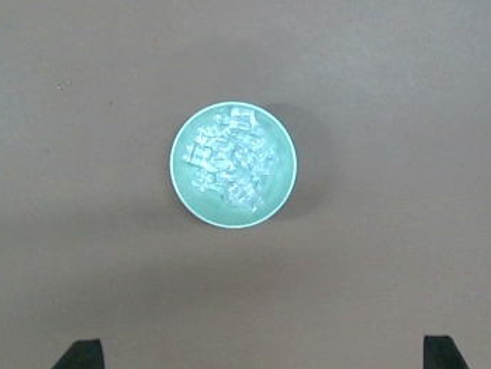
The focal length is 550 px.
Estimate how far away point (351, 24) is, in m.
0.61
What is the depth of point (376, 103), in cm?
62.2
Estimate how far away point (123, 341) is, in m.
0.65
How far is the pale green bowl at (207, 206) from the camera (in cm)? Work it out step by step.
Physical size ≈ 13.4 cm
Edges: (170, 164), (296, 164)
Size in the image = 296 - 170 = 126 px
Depth = focal length · physical size / size in the image = 550 · 13.4 / 126 = 58.5 cm
